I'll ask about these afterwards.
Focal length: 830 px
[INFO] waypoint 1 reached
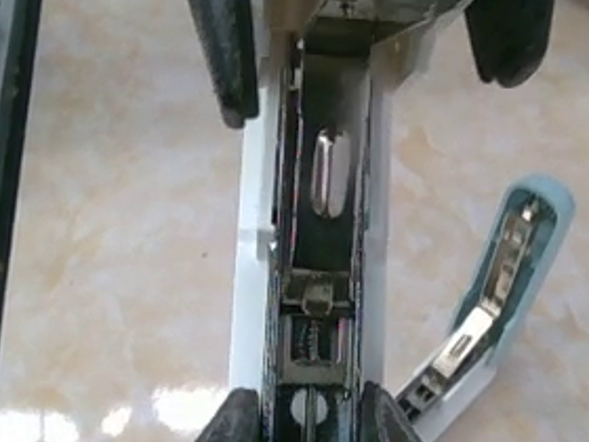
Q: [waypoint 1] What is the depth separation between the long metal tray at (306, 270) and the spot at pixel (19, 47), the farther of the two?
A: Close to 45.2 cm.
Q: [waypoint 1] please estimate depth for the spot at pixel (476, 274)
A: Roughly 37.9 cm.
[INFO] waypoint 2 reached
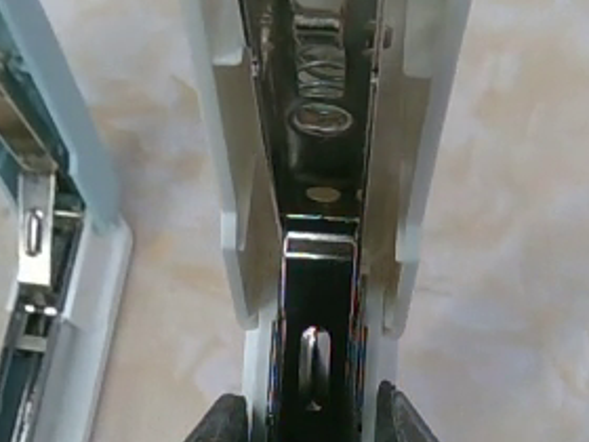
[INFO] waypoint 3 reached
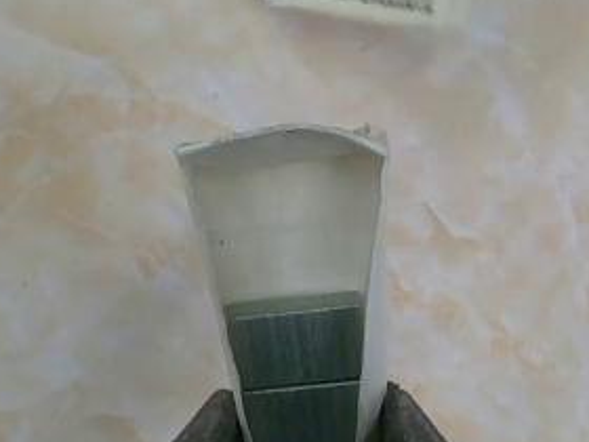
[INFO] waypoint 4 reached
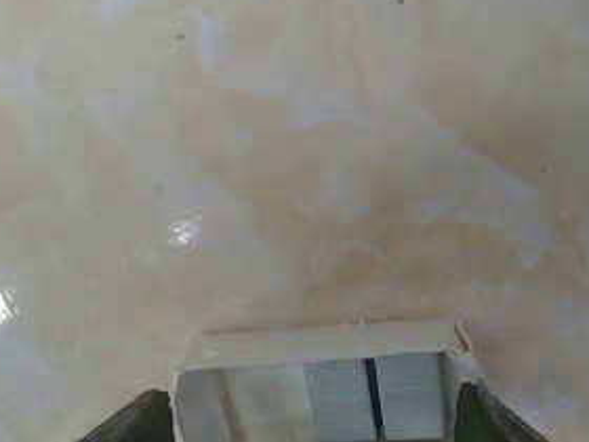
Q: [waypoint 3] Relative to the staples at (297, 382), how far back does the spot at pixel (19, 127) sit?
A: The spot at pixel (19, 127) sits 10.8 cm further back.
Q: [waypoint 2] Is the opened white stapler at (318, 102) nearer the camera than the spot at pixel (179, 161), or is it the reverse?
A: Should be the opened white stapler at (318, 102).
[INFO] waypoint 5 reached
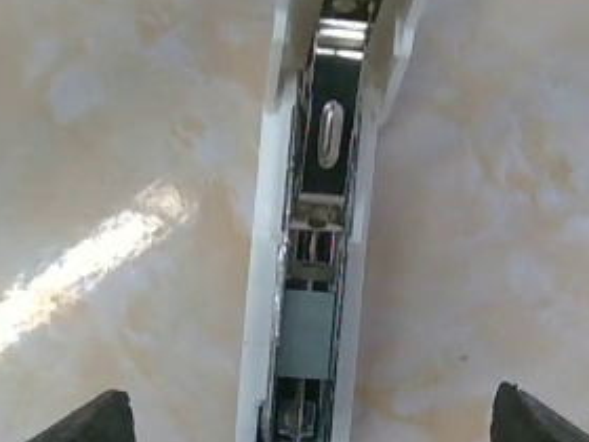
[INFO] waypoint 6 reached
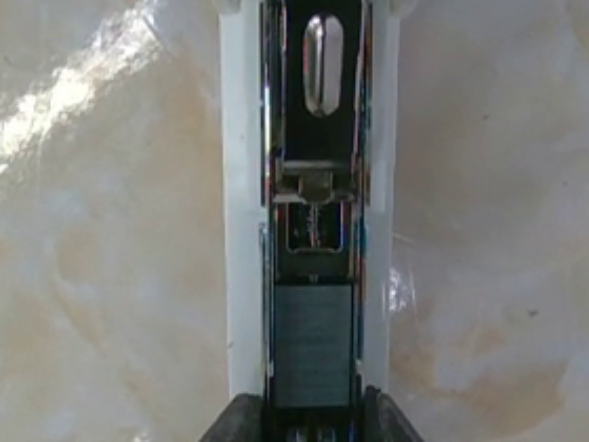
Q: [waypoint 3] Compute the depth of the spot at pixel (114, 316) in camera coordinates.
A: Maybe 23.4 cm.
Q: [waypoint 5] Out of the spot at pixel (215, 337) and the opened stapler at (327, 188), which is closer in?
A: Looks like the opened stapler at (327, 188).
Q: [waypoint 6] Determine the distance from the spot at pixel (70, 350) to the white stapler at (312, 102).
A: Roughly 7.4 cm in a straight line.
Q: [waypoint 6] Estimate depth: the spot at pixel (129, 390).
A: The depth is 15.9 cm.
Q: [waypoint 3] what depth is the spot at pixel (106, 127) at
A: Close to 23.9 cm.
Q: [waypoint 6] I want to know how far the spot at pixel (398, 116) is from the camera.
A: 15.2 cm from the camera.
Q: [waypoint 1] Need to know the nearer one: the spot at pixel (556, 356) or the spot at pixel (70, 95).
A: The spot at pixel (556, 356), I think.
